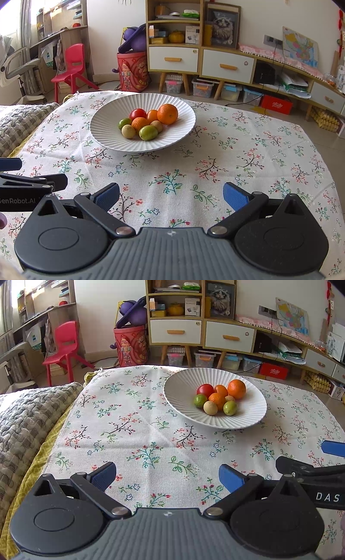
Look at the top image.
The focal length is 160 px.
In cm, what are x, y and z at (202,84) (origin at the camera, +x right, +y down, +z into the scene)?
(23.4, -47.0, 113.3)

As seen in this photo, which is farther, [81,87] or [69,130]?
[81,87]

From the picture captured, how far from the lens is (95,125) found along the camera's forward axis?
28.5 centimetres

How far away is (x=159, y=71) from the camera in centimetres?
109.7

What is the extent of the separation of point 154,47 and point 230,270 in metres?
1.206

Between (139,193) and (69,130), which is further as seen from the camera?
(69,130)

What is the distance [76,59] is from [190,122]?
4.609 feet

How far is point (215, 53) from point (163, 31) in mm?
460

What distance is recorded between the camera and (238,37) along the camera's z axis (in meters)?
0.977

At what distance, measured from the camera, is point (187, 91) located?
1.196 metres

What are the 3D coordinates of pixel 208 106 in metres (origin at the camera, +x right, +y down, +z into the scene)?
(0.104, -0.109, 0.425)

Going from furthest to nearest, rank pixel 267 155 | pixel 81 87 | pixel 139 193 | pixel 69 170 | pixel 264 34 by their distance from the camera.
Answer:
pixel 81 87 > pixel 264 34 > pixel 267 155 > pixel 69 170 > pixel 139 193

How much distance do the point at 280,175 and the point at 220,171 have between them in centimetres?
12.5

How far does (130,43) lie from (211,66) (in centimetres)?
63.5

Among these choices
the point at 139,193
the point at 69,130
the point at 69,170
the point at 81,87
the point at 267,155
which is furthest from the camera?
the point at 81,87

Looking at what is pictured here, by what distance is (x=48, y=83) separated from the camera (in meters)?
1.441

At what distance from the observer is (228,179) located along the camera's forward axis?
24.6 centimetres

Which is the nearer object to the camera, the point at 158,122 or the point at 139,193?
the point at 139,193

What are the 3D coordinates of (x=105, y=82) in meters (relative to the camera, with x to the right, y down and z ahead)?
(-0.683, -0.658, 1.469)

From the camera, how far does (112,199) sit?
107mm

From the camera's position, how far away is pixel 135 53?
3.430ft

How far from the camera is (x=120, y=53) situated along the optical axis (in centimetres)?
107.7

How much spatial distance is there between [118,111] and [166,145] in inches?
6.80
